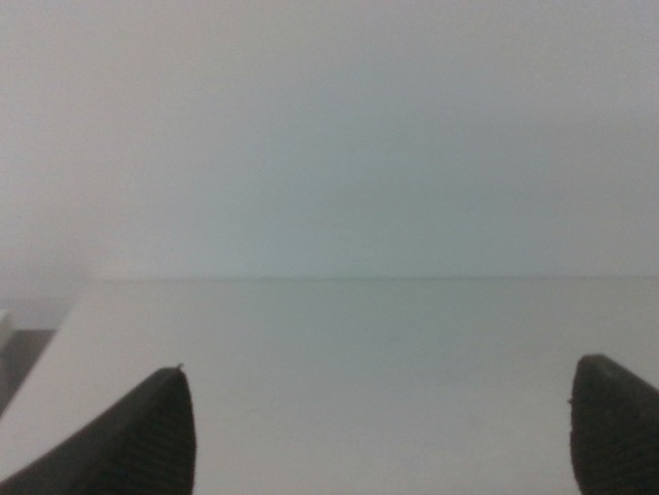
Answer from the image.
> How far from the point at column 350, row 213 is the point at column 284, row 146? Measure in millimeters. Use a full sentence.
The straight-line distance between the point at column 284, row 146 and the point at column 350, row 213 is 93 millimetres.
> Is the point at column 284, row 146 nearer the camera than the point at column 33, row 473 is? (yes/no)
no
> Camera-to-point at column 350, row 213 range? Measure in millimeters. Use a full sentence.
Seen from the camera, the point at column 350, row 213 lies at a depth of 622 millimetres.
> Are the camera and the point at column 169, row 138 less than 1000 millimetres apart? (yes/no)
yes
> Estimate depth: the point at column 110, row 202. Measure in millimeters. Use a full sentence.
The z-distance from the camera to the point at column 110, row 202 is 619 millimetres.
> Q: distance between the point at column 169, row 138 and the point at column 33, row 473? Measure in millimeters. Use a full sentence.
The estimated distance from the point at column 33, row 473 to the point at column 169, row 138 is 535 millimetres.
